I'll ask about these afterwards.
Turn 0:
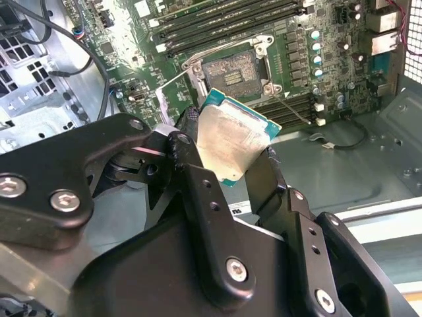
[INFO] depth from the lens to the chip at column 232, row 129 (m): 0.141
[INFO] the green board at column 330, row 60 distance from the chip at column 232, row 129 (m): 0.207
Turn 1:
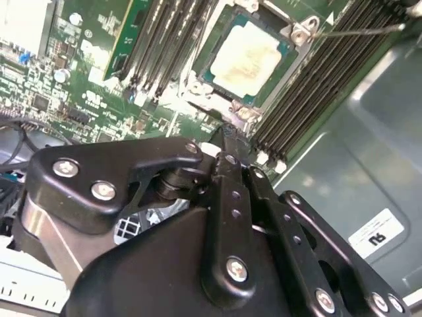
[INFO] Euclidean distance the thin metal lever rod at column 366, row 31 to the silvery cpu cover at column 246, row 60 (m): 0.089
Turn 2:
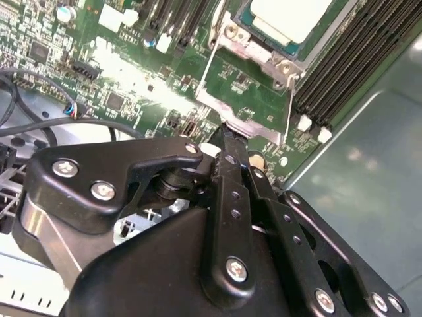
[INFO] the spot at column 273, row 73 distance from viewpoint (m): 0.186
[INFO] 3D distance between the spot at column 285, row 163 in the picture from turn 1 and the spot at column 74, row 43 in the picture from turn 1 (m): 0.197
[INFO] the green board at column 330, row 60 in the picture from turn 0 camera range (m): 0.283
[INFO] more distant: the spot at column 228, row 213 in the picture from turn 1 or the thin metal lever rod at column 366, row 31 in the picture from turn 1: thin metal lever rod at column 366, row 31 in the picture from turn 1
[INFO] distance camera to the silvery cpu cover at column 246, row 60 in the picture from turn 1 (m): 0.193
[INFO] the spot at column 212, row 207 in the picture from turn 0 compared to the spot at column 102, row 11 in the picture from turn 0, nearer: spot at column 212, row 207 in the picture from turn 0
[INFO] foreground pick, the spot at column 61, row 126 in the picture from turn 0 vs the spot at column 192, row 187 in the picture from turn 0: spot at column 192, row 187 in the picture from turn 0
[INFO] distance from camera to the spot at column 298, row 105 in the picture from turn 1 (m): 0.218
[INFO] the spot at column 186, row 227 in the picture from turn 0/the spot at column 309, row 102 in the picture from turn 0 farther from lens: spot at column 309, row 102 in the picture from turn 0
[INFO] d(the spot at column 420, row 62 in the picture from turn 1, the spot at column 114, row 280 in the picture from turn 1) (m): 0.220
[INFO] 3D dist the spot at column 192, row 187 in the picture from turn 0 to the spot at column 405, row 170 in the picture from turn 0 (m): 0.234
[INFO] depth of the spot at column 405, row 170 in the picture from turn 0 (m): 0.231
